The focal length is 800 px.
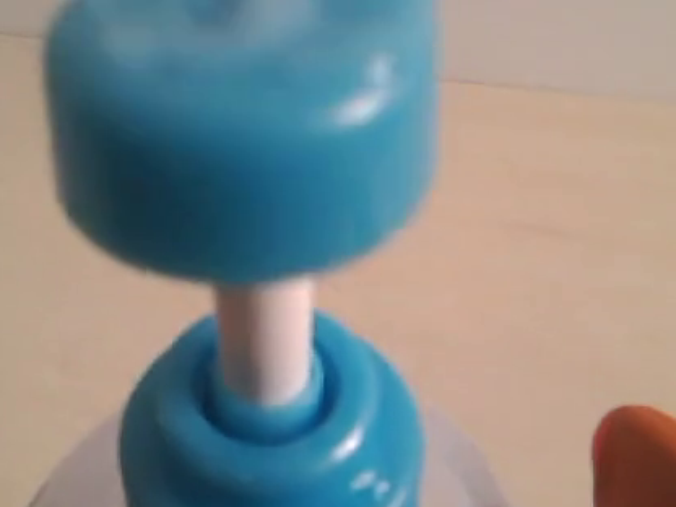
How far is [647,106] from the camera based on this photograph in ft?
1.754

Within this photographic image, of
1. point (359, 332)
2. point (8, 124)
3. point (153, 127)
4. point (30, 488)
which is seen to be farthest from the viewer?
point (8, 124)

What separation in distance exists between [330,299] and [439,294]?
55 millimetres

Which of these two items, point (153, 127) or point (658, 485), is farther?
point (658, 485)

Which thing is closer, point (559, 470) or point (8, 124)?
point (559, 470)

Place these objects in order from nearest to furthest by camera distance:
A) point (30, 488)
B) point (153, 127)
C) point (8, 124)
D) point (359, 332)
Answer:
1. point (153, 127)
2. point (30, 488)
3. point (359, 332)
4. point (8, 124)

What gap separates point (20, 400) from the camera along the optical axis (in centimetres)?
35.2

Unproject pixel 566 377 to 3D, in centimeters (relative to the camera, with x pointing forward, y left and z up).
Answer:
(37.3, -10.2, -5.6)

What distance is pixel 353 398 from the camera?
0.092 meters

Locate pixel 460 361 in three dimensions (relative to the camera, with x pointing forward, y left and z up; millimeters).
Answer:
(377, -56, -50)

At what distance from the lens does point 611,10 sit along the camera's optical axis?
1.636 ft

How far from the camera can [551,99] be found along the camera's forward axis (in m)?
0.538

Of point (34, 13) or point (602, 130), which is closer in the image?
point (602, 130)

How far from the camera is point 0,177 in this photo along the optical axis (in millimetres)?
465

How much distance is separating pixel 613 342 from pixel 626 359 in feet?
0.036

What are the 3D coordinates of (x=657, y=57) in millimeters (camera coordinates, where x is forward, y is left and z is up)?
(515, -196, 121)

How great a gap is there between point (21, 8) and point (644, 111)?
0.431 meters

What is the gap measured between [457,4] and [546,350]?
0.239 metres

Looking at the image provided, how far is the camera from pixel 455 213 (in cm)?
45.2

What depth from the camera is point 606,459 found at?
0.340 ft

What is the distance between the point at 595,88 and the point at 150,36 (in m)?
0.521

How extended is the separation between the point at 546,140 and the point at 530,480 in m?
0.241

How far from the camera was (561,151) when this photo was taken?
49.6cm
